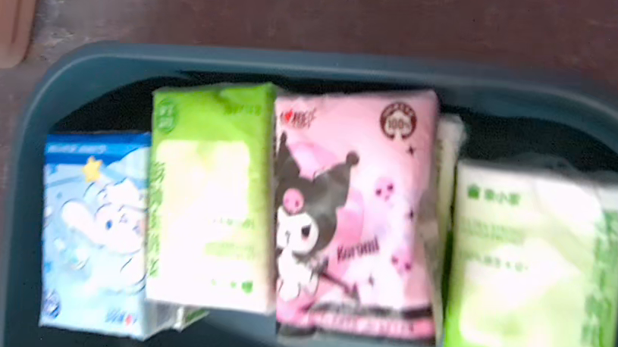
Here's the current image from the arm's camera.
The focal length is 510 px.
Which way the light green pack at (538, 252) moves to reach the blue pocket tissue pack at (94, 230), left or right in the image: left.
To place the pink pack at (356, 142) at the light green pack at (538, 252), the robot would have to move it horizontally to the right in the image.
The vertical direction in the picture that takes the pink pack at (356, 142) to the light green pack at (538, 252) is down.
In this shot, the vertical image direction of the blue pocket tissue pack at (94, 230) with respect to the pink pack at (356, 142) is down.
